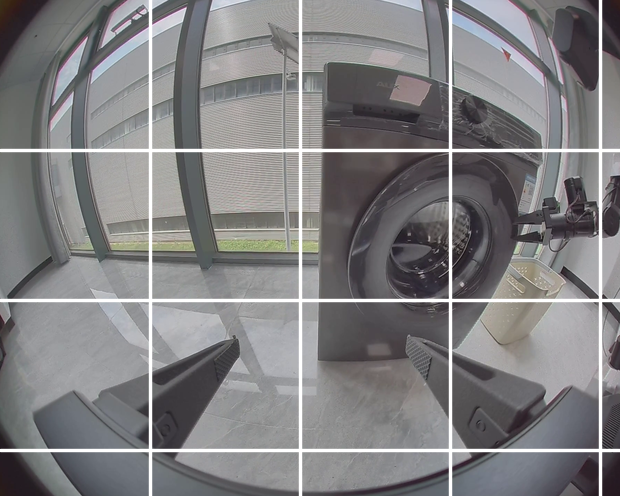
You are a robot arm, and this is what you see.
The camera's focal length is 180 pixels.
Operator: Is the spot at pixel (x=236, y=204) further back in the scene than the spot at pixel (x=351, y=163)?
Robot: Yes.
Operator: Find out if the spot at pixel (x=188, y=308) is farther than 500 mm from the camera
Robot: Yes.
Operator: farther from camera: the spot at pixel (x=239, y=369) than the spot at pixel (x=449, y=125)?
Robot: Yes.
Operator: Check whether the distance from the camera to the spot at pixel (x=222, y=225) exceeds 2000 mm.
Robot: No.
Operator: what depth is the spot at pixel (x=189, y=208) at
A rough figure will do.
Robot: 967 mm.
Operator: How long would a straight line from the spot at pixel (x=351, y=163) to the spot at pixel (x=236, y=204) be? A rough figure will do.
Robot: 995 mm.
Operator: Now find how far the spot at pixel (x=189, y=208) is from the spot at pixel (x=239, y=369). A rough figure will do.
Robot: 926 mm.
